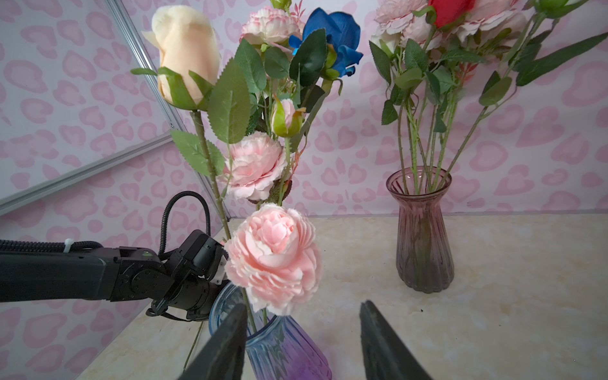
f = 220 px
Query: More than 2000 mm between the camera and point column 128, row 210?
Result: no
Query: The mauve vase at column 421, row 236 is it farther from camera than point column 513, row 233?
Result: no
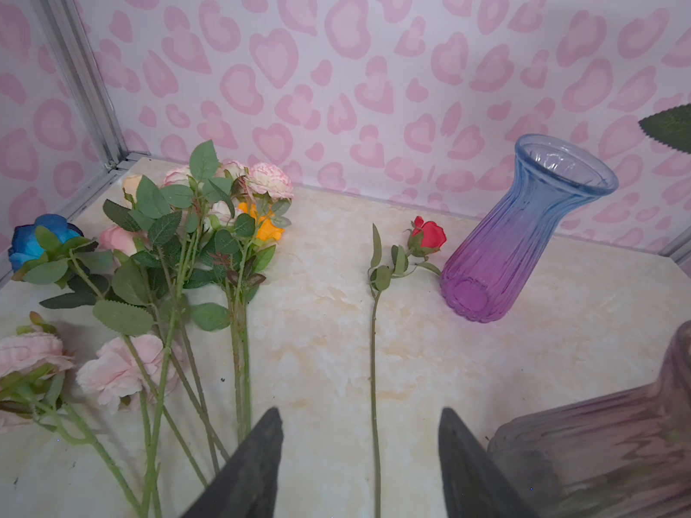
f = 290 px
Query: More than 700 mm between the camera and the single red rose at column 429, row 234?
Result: no
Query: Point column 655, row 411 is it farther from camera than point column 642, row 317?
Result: no
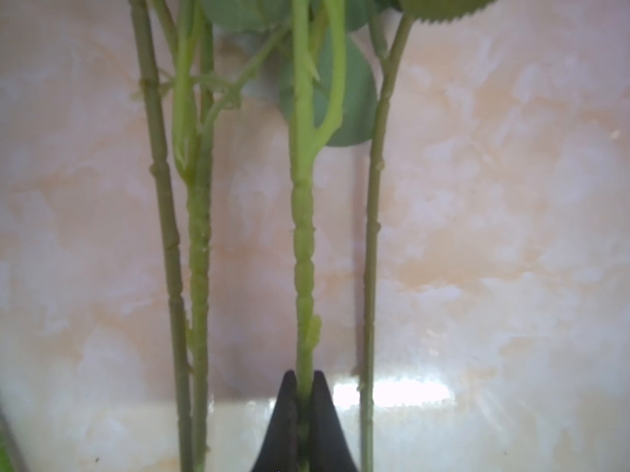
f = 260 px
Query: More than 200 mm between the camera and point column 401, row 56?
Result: no
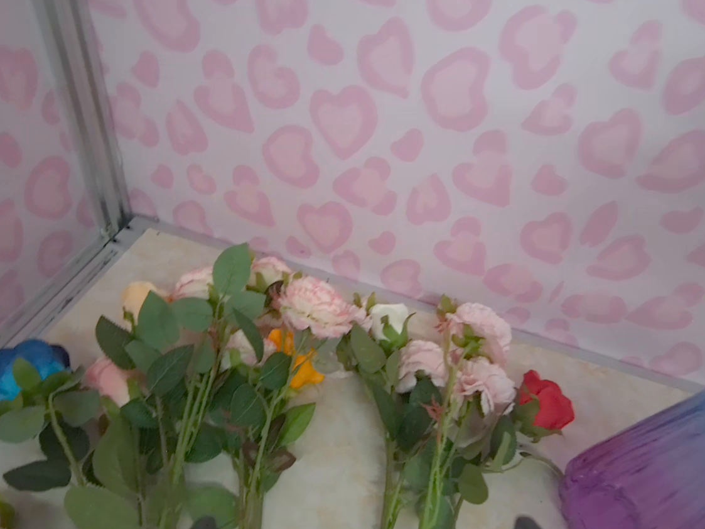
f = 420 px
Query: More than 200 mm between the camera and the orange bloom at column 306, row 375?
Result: yes
